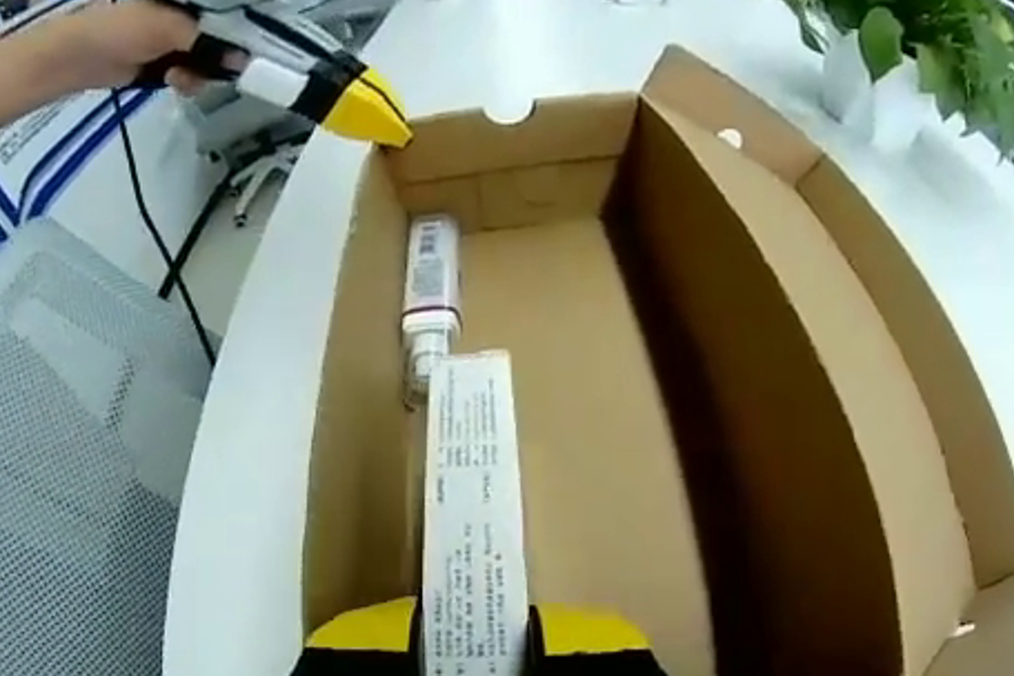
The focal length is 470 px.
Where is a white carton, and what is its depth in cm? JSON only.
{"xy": [472, 545], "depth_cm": 12.0}
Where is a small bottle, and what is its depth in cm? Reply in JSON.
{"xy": [434, 272], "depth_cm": 23.9}
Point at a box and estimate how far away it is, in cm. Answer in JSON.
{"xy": [766, 456], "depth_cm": 14.8}
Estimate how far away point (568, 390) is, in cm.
22.3
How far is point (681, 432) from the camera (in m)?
0.20
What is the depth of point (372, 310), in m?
0.19
